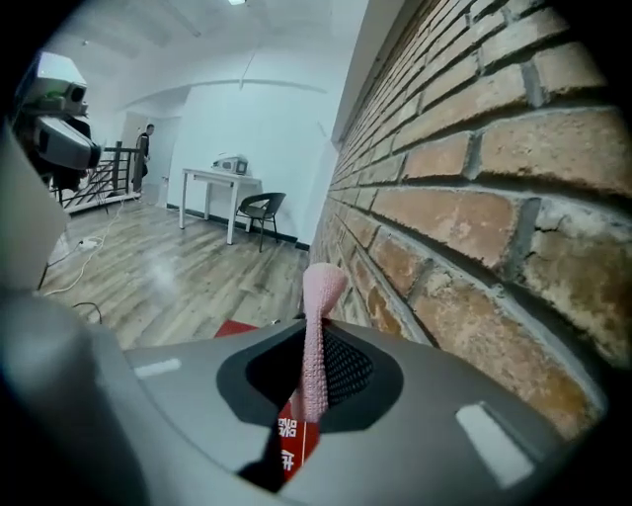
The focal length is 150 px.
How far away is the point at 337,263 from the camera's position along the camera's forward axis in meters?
0.410

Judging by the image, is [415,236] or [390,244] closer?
[415,236]

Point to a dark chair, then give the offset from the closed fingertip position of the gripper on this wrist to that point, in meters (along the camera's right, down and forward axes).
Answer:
(259, 209), offset (-0.672, -0.522, 1.623)

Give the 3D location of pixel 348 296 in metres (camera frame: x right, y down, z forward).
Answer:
(0.061, 0.091, 0.264)

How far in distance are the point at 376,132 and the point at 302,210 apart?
1.658 metres

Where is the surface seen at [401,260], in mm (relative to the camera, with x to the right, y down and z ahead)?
(94, 14, 148)

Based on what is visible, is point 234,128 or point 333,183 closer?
point 333,183

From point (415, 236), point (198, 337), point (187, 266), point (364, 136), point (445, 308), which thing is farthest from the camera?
point (187, 266)

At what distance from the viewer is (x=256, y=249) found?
1.672 m

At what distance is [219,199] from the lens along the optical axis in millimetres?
1959

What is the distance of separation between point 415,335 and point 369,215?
0.715 feet

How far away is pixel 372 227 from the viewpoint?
0.795 ft

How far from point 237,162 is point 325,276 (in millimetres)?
1898

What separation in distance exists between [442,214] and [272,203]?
65.55 inches

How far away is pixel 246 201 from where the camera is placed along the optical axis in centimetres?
143.6

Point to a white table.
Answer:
(219, 179)

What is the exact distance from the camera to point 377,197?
9.97 inches

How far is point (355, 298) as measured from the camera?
0.764ft

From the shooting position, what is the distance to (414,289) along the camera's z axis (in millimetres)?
117
